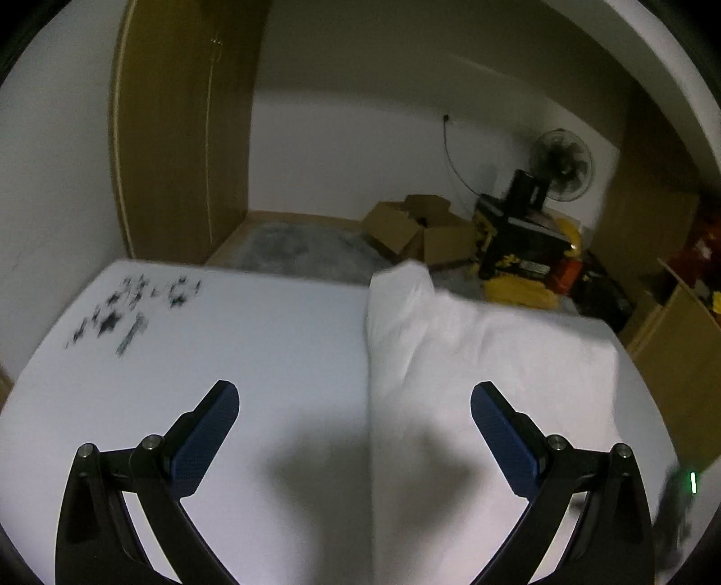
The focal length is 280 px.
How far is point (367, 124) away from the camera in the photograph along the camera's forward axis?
1396mm

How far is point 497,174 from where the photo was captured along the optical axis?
5.006 feet

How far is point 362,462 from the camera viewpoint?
0.248 metres

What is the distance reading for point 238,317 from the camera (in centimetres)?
38.8

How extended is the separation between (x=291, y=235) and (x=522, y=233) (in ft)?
4.299

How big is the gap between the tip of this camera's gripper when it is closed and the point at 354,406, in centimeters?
19.0

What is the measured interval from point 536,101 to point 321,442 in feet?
6.954

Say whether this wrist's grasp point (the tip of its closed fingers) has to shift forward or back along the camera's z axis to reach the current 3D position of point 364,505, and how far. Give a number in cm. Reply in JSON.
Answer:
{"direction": "forward", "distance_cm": 8.0}

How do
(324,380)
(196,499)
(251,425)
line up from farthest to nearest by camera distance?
(324,380)
(251,425)
(196,499)

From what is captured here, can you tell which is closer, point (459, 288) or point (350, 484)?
point (350, 484)

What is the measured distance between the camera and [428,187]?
1.618 meters

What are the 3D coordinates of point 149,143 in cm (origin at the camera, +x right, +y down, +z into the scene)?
(-67.5, -51.2, 57.5)

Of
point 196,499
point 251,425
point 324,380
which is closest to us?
point 196,499

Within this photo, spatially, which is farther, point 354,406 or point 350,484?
point 354,406

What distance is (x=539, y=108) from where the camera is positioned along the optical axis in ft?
3.904

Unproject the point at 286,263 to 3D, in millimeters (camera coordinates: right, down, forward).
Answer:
(-345, -181, 1258)

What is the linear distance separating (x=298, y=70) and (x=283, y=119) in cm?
34.0

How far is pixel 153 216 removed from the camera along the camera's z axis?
2.345ft

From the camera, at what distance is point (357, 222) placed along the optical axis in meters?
1.749

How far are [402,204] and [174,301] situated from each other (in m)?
1.293

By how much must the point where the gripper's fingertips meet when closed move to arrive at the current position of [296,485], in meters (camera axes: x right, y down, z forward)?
(-0.060, 0.140, 0.085)

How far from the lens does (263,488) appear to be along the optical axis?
0.205 meters

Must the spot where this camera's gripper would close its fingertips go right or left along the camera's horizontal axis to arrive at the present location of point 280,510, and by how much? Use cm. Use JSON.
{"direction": "left", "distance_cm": 7.3}

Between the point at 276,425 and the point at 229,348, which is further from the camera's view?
the point at 229,348

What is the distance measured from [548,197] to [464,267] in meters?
0.809

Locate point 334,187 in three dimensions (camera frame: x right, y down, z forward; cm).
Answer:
(-16.2, -72.7, 163.0)

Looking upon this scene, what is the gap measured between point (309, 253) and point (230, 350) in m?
1.082
